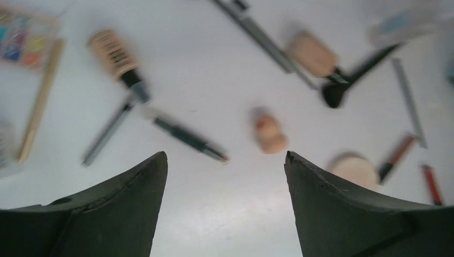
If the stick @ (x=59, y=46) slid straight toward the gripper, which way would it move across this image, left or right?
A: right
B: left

A: right

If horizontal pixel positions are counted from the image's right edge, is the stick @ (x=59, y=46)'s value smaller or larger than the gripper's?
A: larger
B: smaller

A: larger

